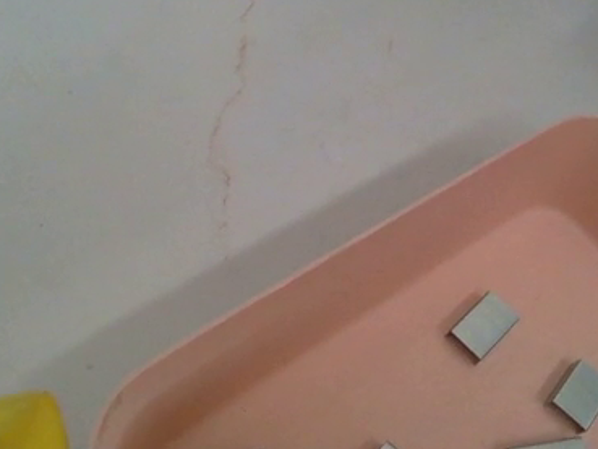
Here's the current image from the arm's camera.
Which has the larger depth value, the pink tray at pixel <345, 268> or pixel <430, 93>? pixel <430, 93>
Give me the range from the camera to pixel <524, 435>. roughly 18.2 cm
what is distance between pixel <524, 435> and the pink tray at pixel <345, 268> roughly 7.3 cm
